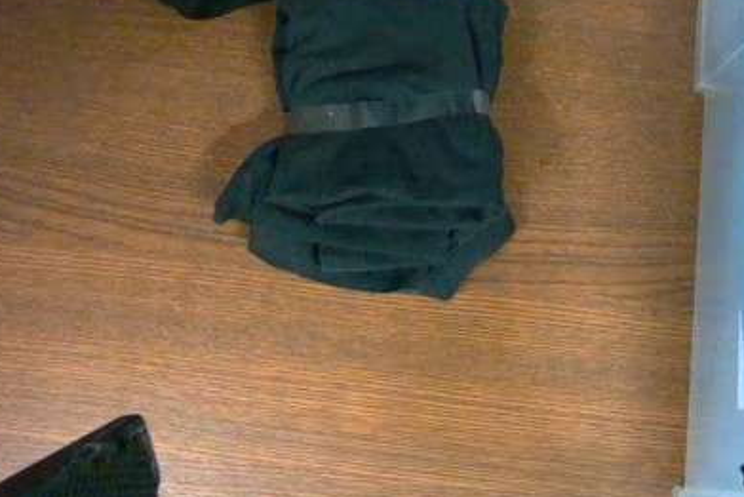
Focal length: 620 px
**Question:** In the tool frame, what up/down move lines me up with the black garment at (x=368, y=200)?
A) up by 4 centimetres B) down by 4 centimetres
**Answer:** B

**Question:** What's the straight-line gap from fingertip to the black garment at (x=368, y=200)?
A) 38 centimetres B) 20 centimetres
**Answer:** B

